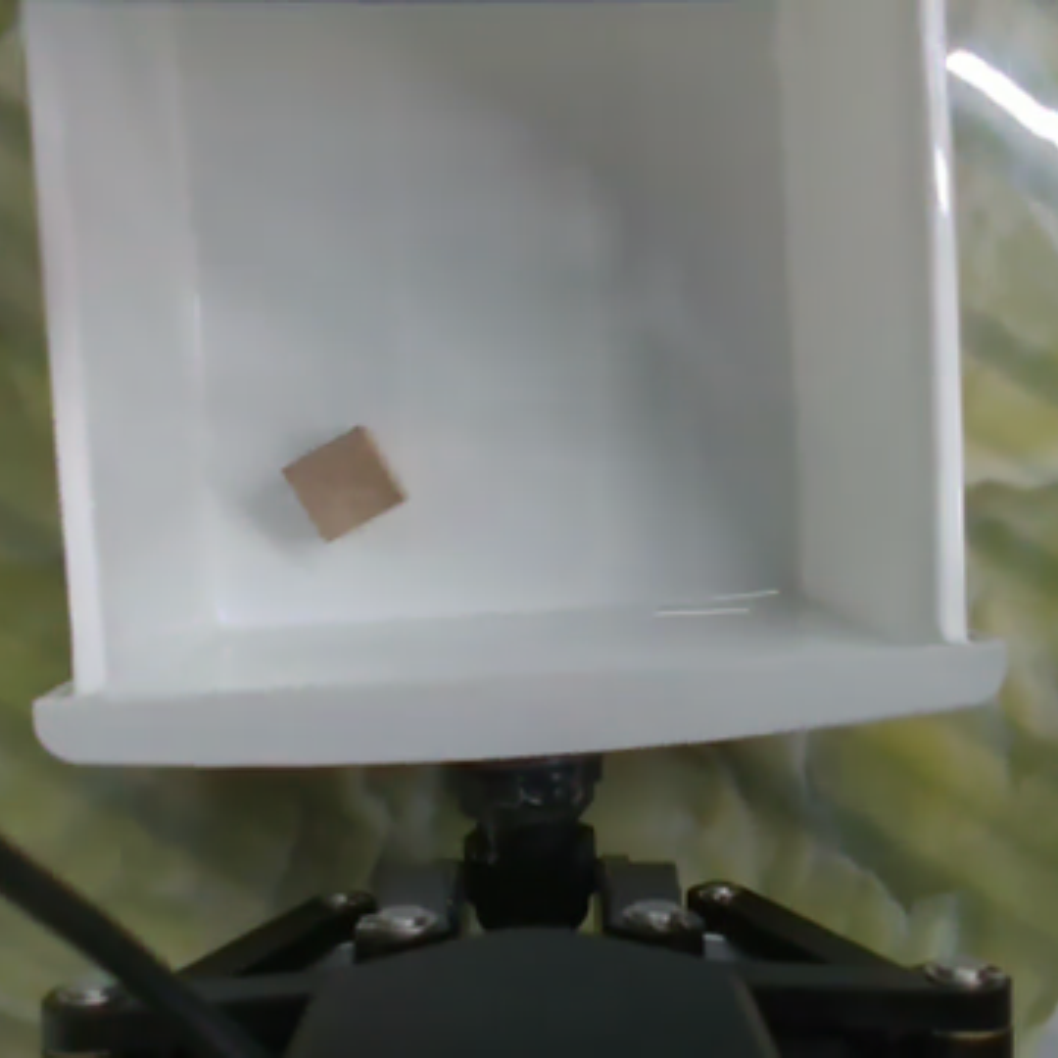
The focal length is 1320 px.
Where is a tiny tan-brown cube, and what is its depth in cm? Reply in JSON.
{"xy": [342, 474], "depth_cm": 30.8}
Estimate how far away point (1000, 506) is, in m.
0.324
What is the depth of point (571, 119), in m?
0.313
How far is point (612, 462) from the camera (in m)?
0.316
